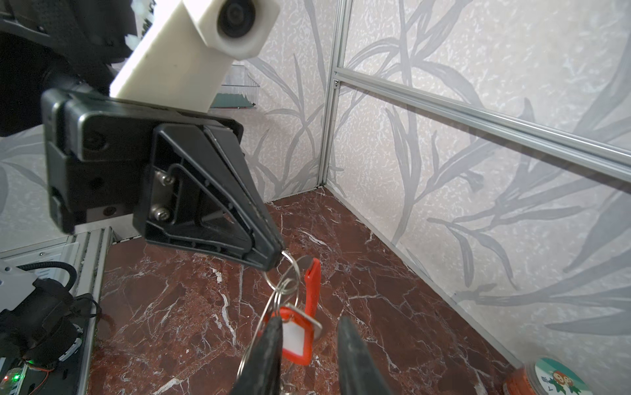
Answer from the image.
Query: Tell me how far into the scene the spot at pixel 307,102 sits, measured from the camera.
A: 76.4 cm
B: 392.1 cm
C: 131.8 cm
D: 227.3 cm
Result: A
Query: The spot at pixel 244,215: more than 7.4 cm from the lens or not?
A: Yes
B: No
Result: A
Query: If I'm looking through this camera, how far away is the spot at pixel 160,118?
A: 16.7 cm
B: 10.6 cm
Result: B
